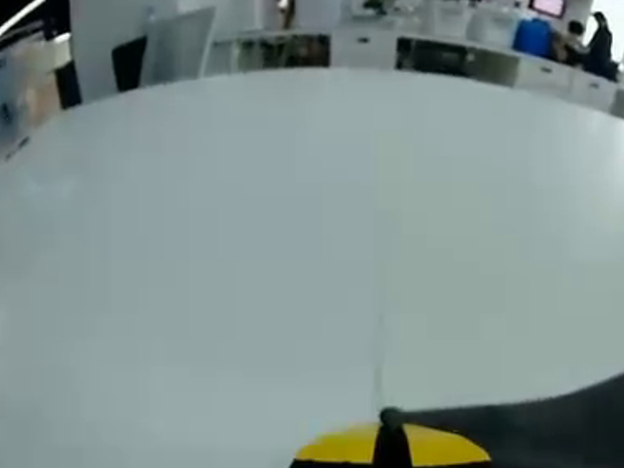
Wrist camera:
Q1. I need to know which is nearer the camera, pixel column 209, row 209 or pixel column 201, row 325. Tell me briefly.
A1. Pixel column 201, row 325, I think.

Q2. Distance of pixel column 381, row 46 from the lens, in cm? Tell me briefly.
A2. I'd say 188.8 cm.

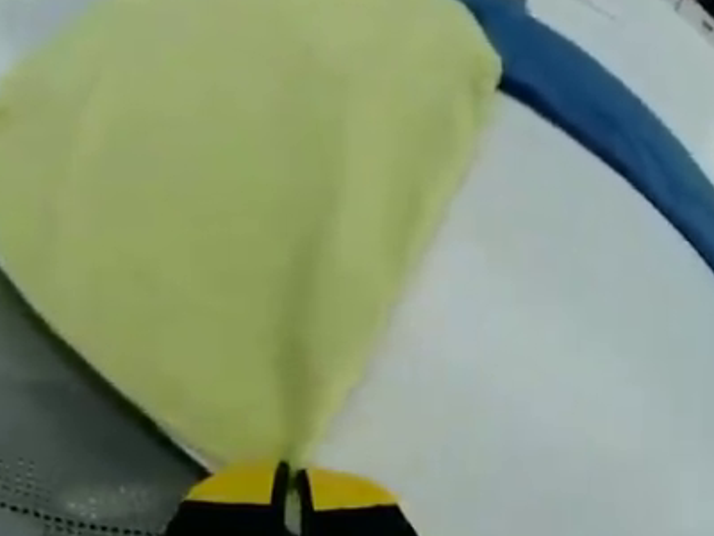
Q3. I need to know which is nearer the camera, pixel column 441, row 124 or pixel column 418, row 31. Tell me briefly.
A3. Pixel column 441, row 124, I think.

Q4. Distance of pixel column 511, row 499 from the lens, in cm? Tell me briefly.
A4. I'd say 11.2 cm.

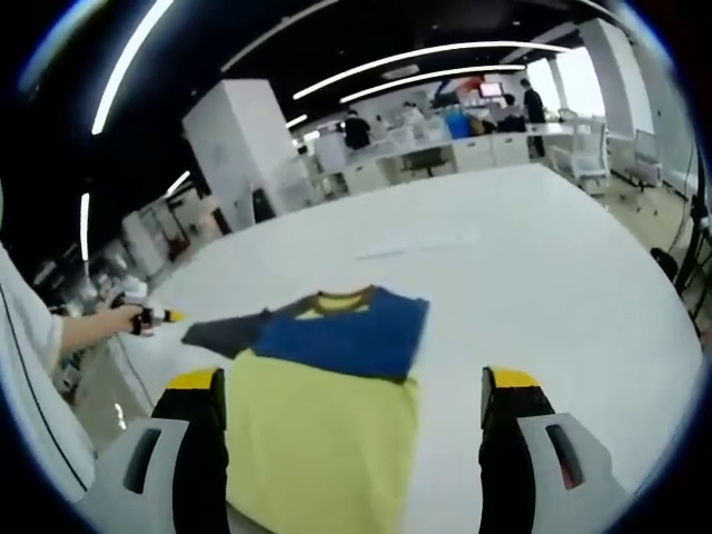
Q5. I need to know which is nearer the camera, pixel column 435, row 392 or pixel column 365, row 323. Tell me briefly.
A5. Pixel column 435, row 392, I think.

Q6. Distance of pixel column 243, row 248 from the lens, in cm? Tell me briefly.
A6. I'd say 108.6 cm.

